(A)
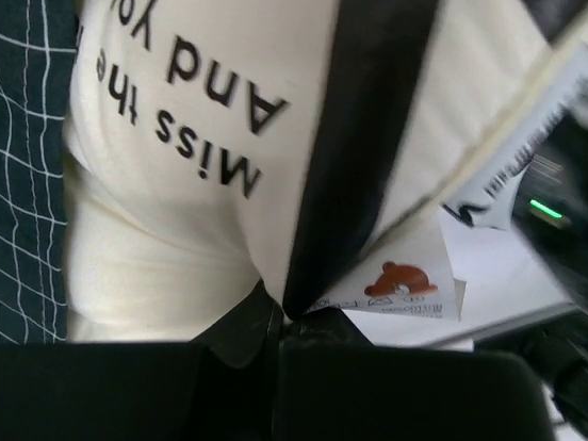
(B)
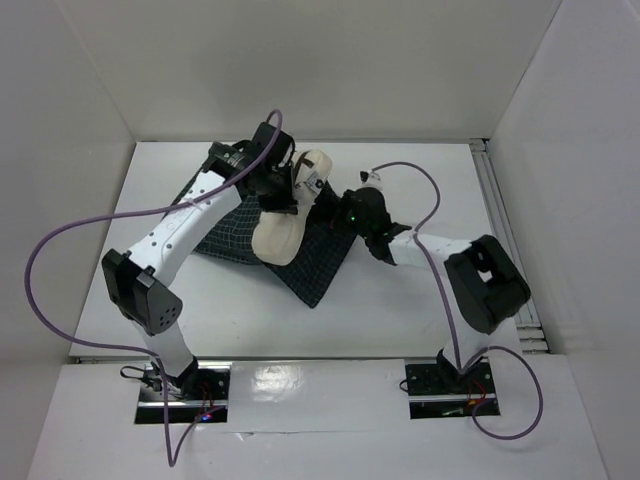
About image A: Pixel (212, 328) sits 87 mm from the camera.
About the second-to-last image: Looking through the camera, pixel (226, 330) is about 85 mm away.
